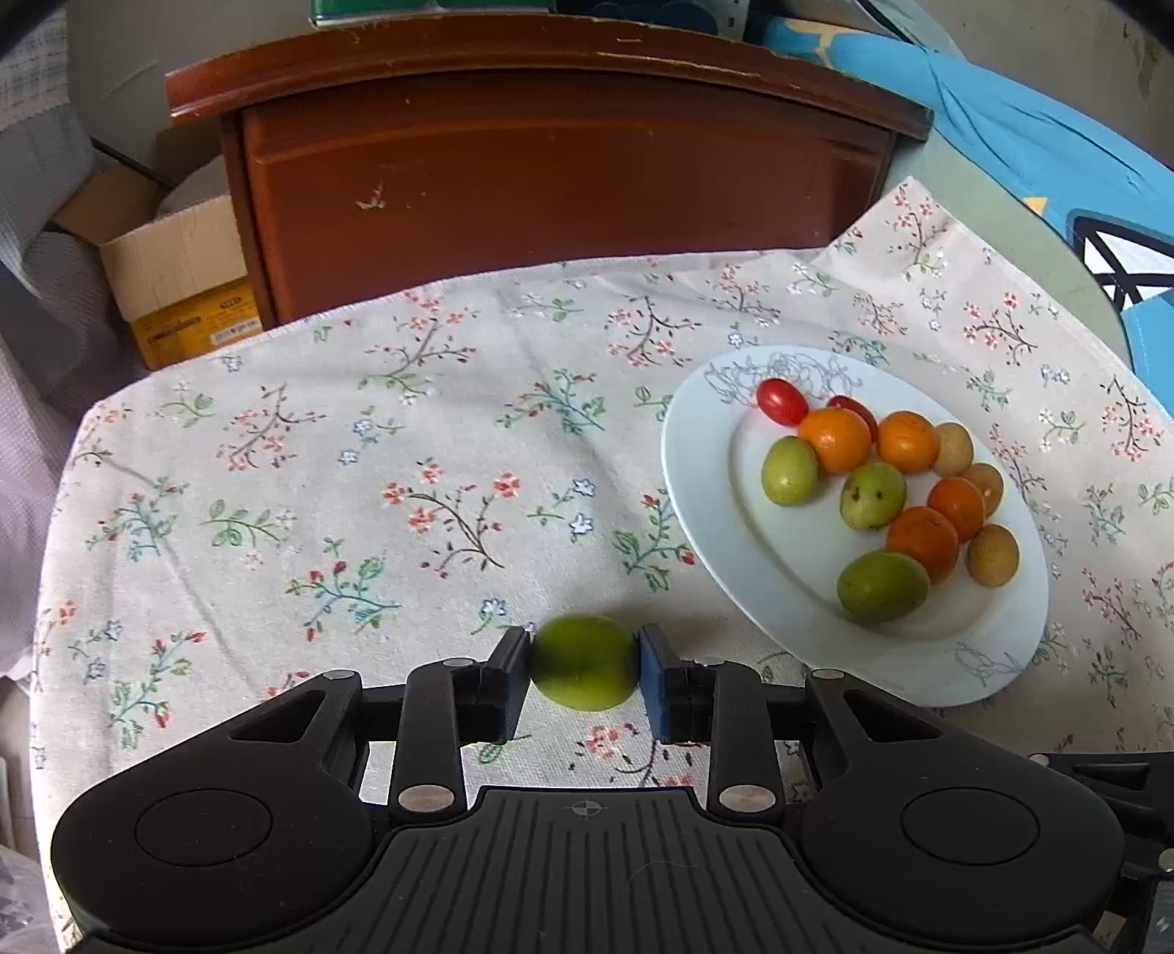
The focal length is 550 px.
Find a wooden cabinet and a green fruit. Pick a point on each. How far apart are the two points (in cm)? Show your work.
Wooden cabinet: pixel (558, 177), depth ≈ 26.8 cm
Green fruit: pixel (584, 663), depth ≈ 14.0 cm
Gap in the image plane ≈ 22.7 cm
Depth gap = 26.8 − 14.0 = 12.8 cm
Distance = √(gap in the image plane² + depth gap²) = √(22.7² + 12.8²) = 26.1 cm
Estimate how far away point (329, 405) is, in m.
0.237
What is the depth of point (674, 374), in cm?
27.5
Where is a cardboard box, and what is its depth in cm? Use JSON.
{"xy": [177, 279], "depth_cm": 30.0}
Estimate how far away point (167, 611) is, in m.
0.162
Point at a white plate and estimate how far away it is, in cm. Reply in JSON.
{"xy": [705, 470], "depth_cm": 21.5}
